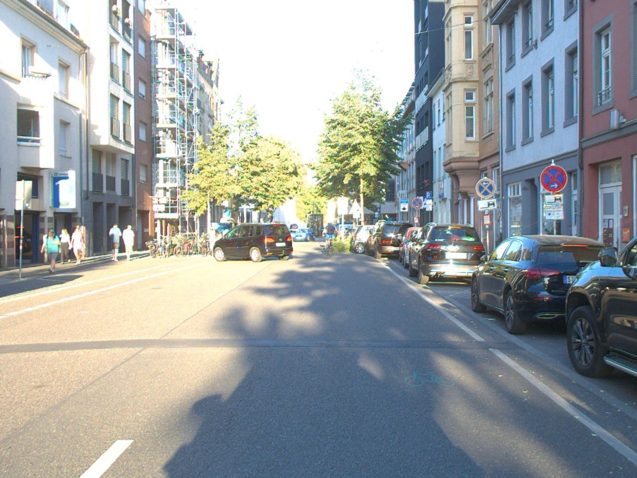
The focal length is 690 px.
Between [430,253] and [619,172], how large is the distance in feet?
17.2

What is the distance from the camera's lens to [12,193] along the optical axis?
28.6m

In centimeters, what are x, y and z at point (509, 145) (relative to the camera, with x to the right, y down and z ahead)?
(766, -358, 2754)

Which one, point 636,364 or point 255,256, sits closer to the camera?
point 636,364

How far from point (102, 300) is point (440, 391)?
10.9 m

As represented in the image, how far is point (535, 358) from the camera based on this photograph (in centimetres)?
831

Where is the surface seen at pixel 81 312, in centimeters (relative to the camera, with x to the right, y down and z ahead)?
(-449, 132, 1339)

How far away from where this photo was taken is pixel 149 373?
739 cm

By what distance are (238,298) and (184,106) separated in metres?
40.3

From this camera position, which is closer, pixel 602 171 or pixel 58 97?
pixel 602 171

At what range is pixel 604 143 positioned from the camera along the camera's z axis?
17.7 m

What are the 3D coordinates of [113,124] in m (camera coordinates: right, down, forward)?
(-11.24, -6.01, 38.53)

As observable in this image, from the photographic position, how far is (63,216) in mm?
36348

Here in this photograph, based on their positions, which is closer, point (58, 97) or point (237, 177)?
point (58, 97)

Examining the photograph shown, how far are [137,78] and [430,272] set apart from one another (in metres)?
33.7

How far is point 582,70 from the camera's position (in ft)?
62.6

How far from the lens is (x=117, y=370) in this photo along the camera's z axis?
755 centimetres

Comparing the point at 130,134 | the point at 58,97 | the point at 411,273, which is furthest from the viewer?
the point at 130,134

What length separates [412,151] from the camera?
61081 millimetres

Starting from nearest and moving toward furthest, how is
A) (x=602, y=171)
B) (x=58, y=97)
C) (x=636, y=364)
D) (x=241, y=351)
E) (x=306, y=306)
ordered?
(x=636, y=364)
(x=241, y=351)
(x=306, y=306)
(x=602, y=171)
(x=58, y=97)

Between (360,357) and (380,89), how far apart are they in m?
36.7

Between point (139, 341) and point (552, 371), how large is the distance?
17.4ft

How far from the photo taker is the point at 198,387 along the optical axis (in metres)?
6.82
